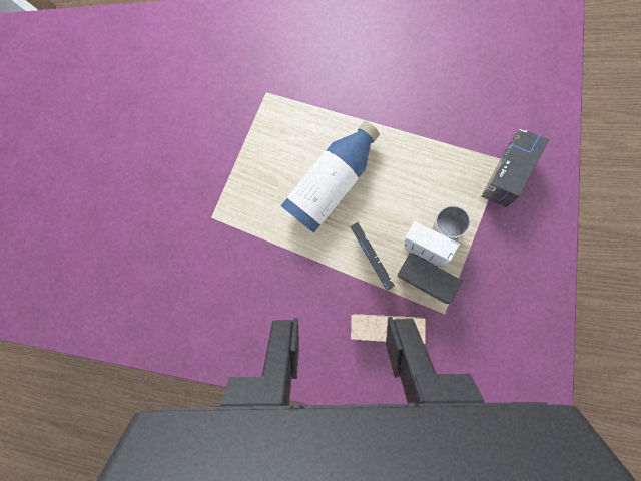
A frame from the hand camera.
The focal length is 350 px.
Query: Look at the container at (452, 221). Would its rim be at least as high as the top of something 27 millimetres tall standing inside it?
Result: yes
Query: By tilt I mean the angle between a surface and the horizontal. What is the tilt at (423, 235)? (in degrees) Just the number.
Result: 0
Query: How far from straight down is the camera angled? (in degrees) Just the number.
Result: 16
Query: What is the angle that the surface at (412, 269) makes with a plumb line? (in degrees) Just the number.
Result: 90
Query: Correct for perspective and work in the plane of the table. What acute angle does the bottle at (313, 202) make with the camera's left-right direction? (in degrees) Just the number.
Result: 50
